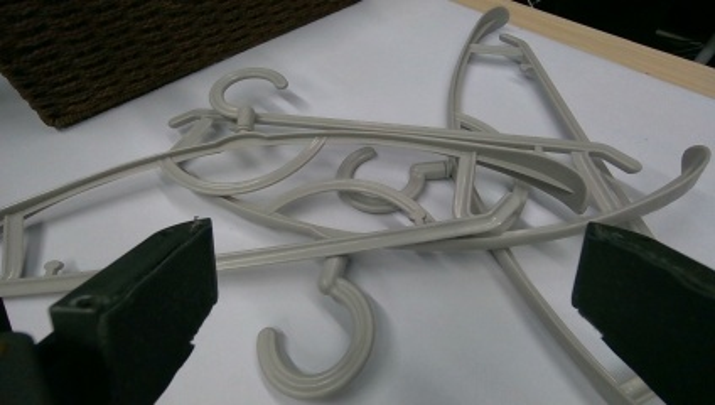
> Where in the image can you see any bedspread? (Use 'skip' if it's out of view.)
skip
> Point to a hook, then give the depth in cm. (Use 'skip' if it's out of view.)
column 351, row 365, 19.2 cm
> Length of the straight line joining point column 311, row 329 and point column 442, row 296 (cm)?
7.8 cm.
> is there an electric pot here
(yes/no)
No.
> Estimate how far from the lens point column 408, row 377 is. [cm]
18.9 cm.
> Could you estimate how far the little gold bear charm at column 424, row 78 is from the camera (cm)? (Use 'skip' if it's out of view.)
skip
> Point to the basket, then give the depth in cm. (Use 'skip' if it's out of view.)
column 127, row 43, 31.1 cm
